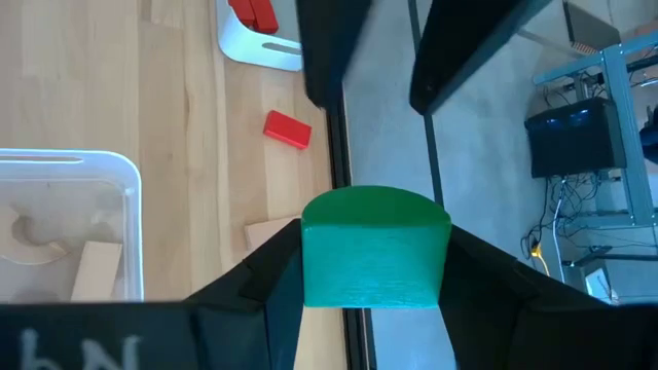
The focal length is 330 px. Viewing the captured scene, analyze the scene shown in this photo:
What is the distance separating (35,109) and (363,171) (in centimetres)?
131.6

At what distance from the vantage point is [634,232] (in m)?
2.35

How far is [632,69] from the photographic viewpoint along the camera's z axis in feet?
7.28

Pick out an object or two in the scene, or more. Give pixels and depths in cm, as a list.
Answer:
- green block (375,247): 9.0 cm

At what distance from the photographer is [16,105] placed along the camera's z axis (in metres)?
0.30

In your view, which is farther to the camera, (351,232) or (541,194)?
(541,194)

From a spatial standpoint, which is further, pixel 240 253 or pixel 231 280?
pixel 240 253

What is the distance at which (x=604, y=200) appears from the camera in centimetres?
239.0

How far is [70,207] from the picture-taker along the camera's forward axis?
12.29 inches

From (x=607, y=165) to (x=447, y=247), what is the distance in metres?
2.58

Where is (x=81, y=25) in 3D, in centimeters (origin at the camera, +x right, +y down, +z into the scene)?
(-25.1, -16.1, 33.7)

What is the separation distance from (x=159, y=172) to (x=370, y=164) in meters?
1.28

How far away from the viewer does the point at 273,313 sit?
0.223ft

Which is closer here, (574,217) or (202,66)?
(202,66)

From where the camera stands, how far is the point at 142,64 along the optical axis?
36.4 centimetres

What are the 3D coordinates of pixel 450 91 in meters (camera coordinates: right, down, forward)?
(0.045, -0.033, 0.122)

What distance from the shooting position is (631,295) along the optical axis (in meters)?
2.34

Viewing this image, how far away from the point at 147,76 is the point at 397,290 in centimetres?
37.6
